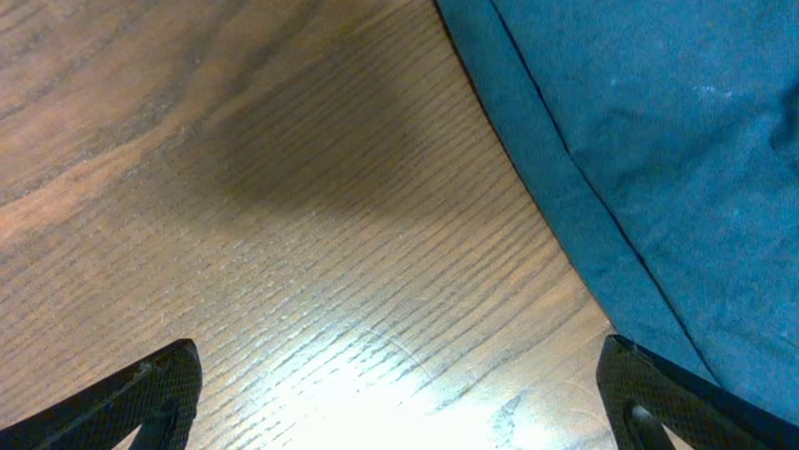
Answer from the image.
Operator: Is the fabric at [639, 91] positioned to the left or right of the gripper in this frame?
Robot: right
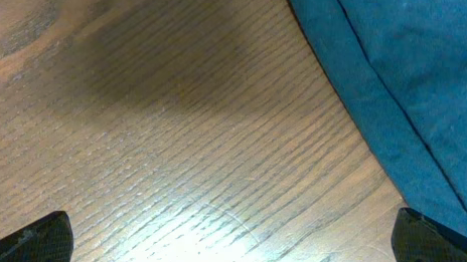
Operator: Is the fabric at [426, 12] positioned to the left or right of the gripper in this frame?
Robot: right
